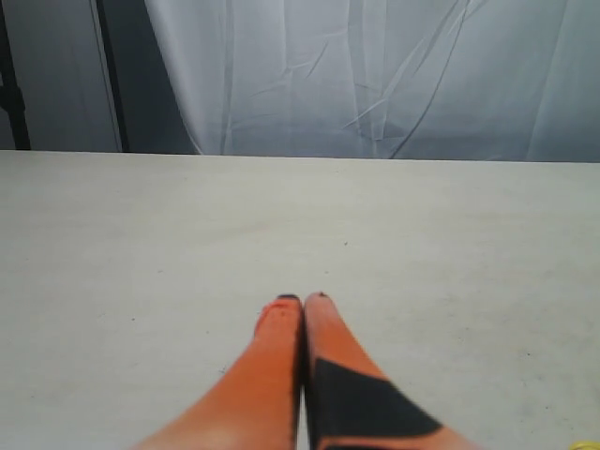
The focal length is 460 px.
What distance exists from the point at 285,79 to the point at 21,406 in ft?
1.821

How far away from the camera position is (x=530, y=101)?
2.440 feet

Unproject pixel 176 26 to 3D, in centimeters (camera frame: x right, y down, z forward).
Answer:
(-18.0, -26.1, 68.4)

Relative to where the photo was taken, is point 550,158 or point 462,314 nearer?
point 462,314

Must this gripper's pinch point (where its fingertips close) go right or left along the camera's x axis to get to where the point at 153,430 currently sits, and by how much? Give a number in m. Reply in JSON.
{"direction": "left", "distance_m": 0.096}

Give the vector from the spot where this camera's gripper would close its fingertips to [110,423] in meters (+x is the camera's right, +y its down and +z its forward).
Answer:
(-0.125, 0.112, 0.186)

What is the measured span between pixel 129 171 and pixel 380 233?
360mm

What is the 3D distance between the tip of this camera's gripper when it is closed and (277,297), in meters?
0.299

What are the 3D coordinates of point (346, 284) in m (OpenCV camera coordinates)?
(0.045, 0.076, 0.436)

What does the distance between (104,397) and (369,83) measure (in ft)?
1.893

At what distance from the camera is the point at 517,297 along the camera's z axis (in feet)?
1.406

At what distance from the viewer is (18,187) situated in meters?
0.592

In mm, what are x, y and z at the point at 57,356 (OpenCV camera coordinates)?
(-183, 116, 353)

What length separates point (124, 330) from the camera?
37.9cm

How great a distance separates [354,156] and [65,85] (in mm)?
659

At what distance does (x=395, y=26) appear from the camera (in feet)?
2.253

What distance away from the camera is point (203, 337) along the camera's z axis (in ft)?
1.223

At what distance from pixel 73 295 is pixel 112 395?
0.125 m

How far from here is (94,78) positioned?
1005 mm

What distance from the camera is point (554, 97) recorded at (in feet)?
2.432

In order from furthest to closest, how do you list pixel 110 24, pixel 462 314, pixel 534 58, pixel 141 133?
pixel 141 133
pixel 110 24
pixel 534 58
pixel 462 314

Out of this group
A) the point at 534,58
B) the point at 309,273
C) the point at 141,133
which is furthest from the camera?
the point at 141,133

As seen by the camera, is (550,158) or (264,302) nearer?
(264,302)

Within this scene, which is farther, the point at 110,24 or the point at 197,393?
the point at 110,24

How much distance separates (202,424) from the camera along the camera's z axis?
2.54 inches

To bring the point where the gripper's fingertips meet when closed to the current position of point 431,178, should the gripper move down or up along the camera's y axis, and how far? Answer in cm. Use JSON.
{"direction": "up", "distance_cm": 6.8}

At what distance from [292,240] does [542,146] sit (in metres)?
0.522
